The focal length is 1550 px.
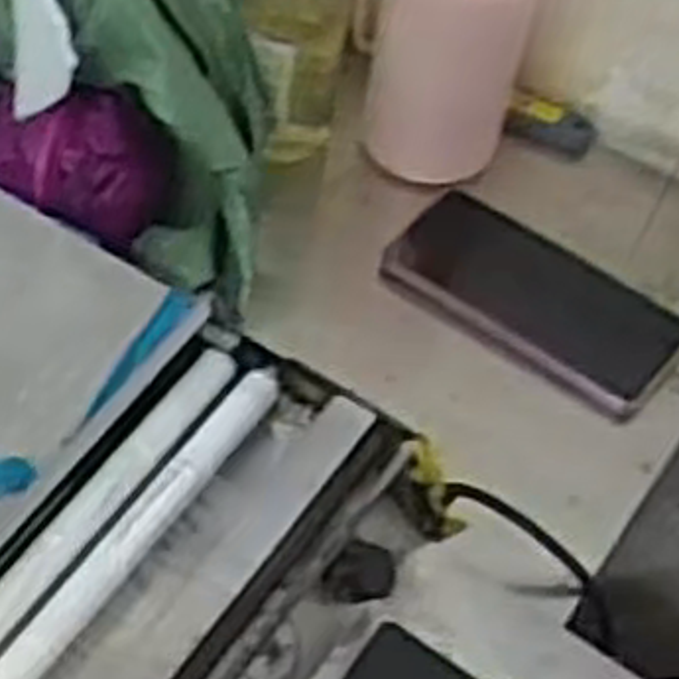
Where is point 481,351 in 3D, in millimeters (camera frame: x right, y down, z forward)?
(73, 6, 826)

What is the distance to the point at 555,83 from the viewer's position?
0.916 meters

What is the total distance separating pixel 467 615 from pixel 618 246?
0.305 meters

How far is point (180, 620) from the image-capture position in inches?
21.89

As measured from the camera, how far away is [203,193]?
0.764 meters

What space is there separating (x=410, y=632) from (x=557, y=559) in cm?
14.1

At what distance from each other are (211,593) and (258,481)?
0.055 metres

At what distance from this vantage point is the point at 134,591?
56.3 centimetres

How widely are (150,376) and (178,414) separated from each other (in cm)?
2.3

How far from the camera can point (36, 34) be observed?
2.416 ft

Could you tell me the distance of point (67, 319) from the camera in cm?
62.1

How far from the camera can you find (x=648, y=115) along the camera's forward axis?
90.3 centimetres

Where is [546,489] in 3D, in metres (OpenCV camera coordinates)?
(0.103, 0.076, 0.801)

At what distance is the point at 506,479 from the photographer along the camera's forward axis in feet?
2.628

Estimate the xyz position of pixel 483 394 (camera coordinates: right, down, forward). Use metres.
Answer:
(0.072, 0.028, 0.807)

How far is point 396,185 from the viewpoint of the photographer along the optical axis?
868 millimetres
